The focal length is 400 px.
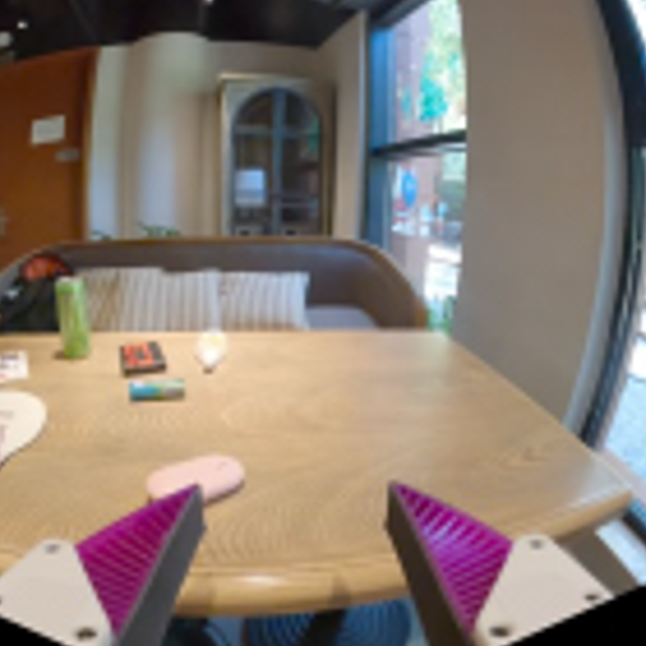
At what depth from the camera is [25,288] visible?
4.608ft

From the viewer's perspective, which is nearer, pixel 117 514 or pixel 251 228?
pixel 117 514

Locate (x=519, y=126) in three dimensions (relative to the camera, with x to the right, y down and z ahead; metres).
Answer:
(0.660, -0.645, 1.099)

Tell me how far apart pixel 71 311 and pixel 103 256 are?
1.222 meters

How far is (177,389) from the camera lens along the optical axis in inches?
21.88

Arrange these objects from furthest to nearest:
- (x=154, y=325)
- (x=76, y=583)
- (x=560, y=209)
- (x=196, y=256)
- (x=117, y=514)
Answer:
(x=196, y=256)
(x=154, y=325)
(x=560, y=209)
(x=117, y=514)
(x=76, y=583)

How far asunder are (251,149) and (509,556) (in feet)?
9.604

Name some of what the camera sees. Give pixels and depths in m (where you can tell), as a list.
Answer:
- round wooden table (371, 431): 0.510 m
- pink mouse (196, 477)
- dark box (145, 357): 0.654 m
- green cup (76, 311): 0.633 m
- sofa (209, 288): 1.557 m

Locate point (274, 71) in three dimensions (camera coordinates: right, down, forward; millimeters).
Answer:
(-353, -2092, 2864)

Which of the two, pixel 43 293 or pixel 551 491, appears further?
pixel 43 293

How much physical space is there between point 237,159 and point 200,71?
929 millimetres

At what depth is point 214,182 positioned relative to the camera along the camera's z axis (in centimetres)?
294.7

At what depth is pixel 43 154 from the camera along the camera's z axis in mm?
2512

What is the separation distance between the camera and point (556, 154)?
972 millimetres

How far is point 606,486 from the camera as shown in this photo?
374 millimetres

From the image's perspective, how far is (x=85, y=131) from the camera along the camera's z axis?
8.301 ft

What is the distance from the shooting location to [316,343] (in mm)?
814

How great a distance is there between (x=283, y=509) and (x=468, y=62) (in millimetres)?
1636
